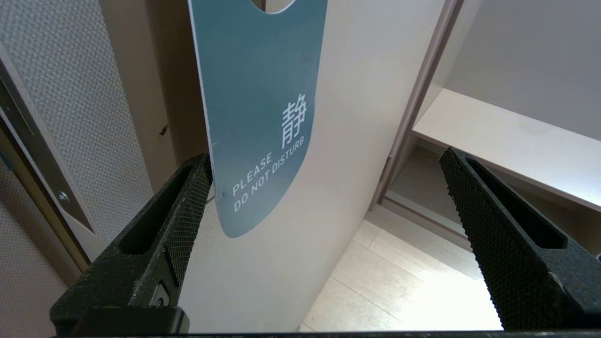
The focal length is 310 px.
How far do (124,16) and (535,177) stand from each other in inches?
45.40

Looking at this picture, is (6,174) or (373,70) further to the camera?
(373,70)

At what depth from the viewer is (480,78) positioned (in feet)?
3.921

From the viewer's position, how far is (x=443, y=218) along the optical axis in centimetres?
120.3

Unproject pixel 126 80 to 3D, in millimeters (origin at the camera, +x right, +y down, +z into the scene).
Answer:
(-79, -42, 138)

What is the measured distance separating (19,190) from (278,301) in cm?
51.2

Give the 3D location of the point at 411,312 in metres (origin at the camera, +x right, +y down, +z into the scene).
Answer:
(0.357, 0.451, 0.976)

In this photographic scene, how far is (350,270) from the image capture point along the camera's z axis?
1056mm

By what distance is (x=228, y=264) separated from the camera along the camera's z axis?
333mm

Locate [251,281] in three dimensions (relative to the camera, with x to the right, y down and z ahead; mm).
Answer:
(-67, 148, 414)

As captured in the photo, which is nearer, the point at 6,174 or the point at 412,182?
the point at 6,174

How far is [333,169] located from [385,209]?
79.1cm

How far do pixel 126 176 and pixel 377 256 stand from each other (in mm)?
1052

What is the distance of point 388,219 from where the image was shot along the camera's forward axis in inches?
48.03

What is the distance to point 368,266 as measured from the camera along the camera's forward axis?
1073 mm

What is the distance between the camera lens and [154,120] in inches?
6.23

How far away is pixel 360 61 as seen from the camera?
0.430 meters

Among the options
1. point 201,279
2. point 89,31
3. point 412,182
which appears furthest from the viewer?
point 412,182

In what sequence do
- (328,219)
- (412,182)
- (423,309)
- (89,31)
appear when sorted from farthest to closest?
(412,182) → (423,309) → (328,219) → (89,31)

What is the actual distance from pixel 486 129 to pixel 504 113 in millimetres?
159

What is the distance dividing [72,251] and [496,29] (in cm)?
136.7

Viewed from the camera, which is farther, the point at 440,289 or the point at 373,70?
the point at 440,289

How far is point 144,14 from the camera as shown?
0.419 feet
